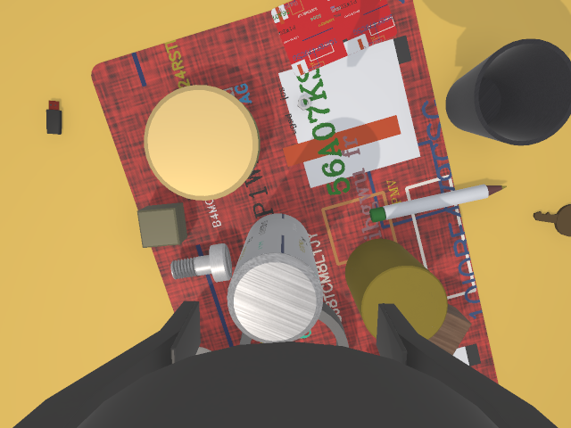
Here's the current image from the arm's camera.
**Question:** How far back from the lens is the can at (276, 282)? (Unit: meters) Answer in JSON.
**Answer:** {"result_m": 0.233}

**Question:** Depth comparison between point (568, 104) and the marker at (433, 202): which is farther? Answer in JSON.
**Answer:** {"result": "marker at (433, 202)"}

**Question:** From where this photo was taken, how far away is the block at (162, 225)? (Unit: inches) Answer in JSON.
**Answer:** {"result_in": 13.2}

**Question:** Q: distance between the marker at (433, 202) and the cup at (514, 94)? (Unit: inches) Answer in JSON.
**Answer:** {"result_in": 3.9}

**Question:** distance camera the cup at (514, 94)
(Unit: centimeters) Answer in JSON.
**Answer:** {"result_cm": 32.7}

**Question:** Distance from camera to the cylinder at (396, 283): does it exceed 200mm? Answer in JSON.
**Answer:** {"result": true}

